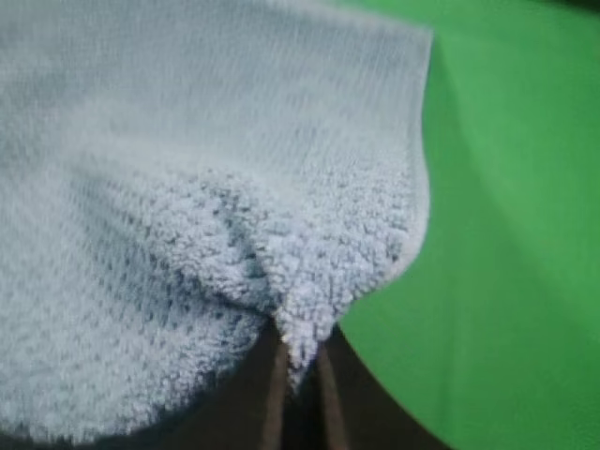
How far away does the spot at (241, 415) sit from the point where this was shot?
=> Approx. 7.4 centimeters
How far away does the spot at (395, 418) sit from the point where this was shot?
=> Approx. 7.6 centimeters
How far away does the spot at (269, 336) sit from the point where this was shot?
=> Approx. 10.3 centimeters
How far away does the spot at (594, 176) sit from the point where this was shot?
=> Approx. 36.5 centimeters
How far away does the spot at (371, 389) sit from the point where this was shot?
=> Approx. 8.5 centimeters
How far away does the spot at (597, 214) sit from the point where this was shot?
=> Approx. 35.4 centimeters
